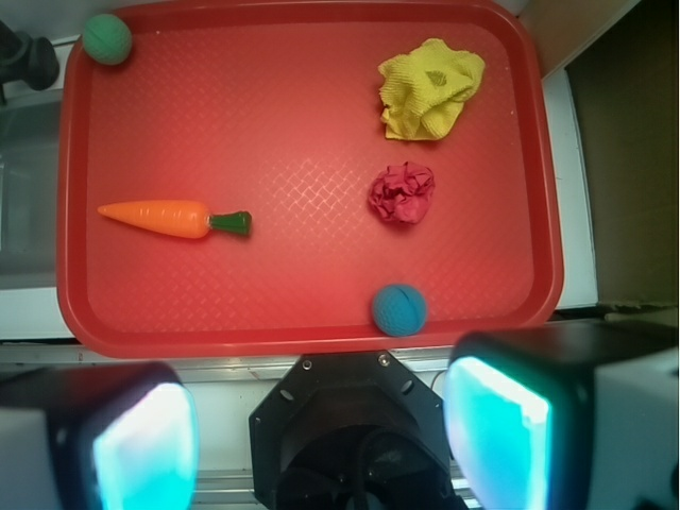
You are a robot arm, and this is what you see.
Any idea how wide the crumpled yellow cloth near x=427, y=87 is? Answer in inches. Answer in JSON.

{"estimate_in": 3.1}

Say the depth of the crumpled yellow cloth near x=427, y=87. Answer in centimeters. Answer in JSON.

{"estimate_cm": 26.2}

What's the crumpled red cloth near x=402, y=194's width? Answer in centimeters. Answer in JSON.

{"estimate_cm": 4.7}

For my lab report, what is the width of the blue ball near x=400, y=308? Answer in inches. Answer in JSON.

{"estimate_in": 1.6}

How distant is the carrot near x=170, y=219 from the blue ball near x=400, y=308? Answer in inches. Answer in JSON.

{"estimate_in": 7.3}

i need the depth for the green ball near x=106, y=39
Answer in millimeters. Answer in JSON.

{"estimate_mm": 260}

